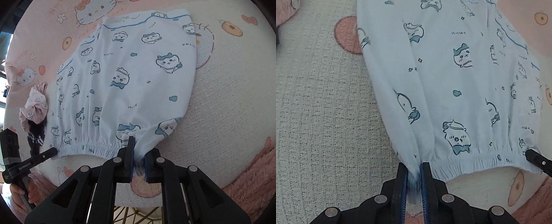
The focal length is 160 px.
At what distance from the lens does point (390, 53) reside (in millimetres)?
138

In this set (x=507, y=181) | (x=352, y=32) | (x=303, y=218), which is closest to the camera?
(x=303, y=218)

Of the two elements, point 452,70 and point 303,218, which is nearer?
point 303,218

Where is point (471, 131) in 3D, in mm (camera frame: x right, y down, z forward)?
(61, 21, 164)

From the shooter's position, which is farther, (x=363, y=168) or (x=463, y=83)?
(x=463, y=83)

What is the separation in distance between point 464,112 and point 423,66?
63mm

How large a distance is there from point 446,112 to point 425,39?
0.08 m

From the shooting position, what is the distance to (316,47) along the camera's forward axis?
0.399 ft

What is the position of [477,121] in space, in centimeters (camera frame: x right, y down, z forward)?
(7.0, 1.0, 16.9)

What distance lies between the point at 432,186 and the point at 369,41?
12.4 cm

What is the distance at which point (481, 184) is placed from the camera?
7.00 inches

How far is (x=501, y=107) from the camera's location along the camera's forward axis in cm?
19.3

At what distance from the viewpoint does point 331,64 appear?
125mm

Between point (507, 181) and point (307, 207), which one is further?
point (507, 181)

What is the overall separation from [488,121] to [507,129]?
4.0 centimetres

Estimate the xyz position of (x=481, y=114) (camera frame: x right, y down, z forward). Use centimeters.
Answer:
(7.6, 0.2, 17.2)

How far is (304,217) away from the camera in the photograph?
3.54 inches

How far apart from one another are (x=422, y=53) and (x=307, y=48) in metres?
0.11

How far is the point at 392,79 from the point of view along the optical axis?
134mm

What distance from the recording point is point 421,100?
141mm

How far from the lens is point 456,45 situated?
0.18 meters

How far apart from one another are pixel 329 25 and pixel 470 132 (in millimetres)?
187

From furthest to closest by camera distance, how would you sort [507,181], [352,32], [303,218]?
[507,181], [352,32], [303,218]
